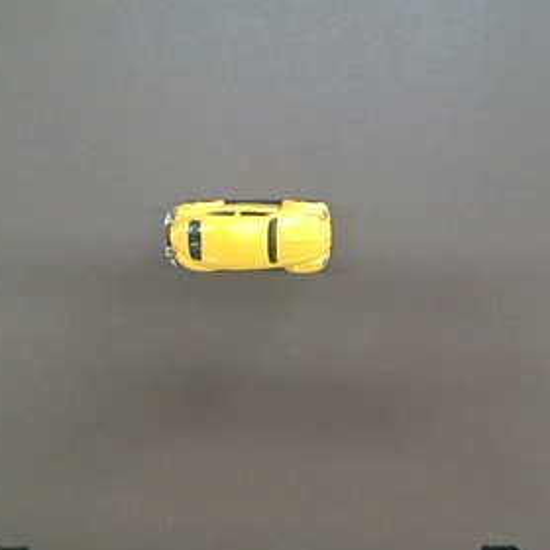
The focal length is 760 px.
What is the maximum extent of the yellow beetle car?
108 mm
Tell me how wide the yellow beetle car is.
45 mm
